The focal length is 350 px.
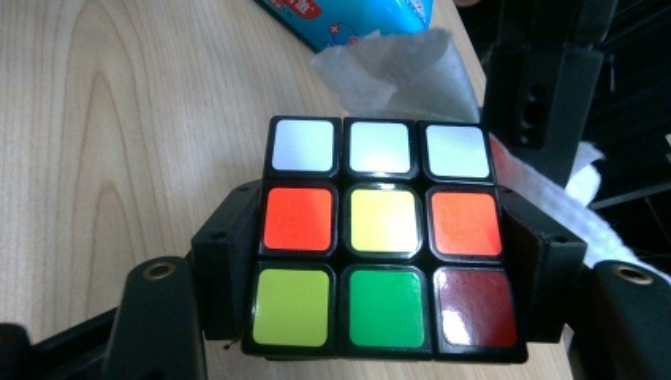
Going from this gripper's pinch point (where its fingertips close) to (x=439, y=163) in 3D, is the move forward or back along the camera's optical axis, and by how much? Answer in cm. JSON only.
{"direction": "back", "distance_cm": 3.6}

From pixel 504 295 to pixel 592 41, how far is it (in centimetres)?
5.4

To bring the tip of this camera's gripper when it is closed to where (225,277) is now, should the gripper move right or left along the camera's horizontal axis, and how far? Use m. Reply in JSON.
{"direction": "left", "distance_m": 0.027}

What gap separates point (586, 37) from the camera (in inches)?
2.69

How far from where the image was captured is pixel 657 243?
152.6 cm

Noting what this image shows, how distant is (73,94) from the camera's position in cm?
13.2

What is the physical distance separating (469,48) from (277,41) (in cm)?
37.5

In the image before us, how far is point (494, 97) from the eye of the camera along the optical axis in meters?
0.084

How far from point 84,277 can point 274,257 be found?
0.284ft

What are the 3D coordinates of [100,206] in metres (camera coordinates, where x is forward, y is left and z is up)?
(0.124, 0.085, -0.006)

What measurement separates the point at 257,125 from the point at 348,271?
0.138 m

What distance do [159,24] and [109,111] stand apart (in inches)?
2.32

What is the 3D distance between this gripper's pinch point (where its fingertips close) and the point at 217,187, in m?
0.077

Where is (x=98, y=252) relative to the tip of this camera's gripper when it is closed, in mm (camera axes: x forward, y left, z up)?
(7, 91, -15)

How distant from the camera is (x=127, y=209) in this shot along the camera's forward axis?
130 mm

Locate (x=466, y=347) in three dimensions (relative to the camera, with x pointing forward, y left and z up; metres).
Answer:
(0.058, -0.022, -0.027)

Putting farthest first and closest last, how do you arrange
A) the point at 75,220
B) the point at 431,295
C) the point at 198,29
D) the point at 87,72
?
the point at 198,29 → the point at 87,72 → the point at 75,220 → the point at 431,295

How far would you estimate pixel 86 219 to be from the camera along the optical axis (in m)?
0.120

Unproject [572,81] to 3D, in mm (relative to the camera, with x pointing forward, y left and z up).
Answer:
(73, -51, 23)

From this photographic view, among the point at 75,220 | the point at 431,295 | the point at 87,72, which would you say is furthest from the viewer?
the point at 87,72

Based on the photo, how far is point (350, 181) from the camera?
75mm

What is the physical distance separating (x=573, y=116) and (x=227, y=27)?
7.30 inches

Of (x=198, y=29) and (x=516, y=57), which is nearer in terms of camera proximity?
(x=516, y=57)

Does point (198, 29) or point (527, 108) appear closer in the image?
point (527, 108)

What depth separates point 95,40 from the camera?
14.6 centimetres

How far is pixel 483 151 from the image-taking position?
0.259ft

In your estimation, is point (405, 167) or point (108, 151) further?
point (108, 151)
